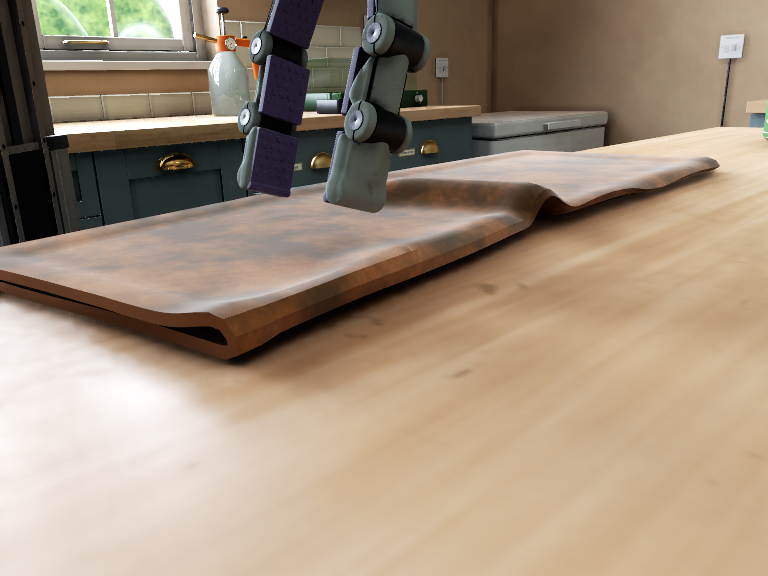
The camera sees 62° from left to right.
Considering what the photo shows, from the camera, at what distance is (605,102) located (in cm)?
286.6

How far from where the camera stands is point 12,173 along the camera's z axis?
65.7 cm

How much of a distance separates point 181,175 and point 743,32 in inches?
84.50

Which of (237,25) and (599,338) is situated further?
(237,25)

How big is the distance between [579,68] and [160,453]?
310.6 centimetres

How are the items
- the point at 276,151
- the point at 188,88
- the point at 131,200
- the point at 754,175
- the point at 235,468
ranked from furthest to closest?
1. the point at 188,88
2. the point at 131,200
3. the point at 754,175
4. the point at 276,151
5. the point at 235,468

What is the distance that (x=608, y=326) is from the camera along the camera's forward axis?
204 millimetres

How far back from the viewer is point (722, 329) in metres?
0.198

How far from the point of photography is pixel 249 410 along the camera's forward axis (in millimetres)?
157

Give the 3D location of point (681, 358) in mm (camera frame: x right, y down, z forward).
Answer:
(83, 20, 179)

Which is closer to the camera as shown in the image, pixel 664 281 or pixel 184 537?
pixel 184 537

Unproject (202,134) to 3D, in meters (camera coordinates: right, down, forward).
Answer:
(-0.440, -0.372, 1.556)

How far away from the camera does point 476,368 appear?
17.7 centimetres

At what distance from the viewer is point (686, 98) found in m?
2.619

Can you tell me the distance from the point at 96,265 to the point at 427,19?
113.51 inches

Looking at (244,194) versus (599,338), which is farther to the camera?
(244,194)

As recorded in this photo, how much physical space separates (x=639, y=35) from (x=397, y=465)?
298.4 centimetres

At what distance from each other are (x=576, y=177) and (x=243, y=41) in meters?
1.772

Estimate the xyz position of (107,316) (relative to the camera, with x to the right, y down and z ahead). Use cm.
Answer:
(-9.4, 1.0, 21.9)

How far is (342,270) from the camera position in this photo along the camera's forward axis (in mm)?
225

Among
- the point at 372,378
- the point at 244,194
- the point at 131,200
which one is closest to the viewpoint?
the point at 372,378

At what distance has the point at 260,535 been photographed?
11.3 cm
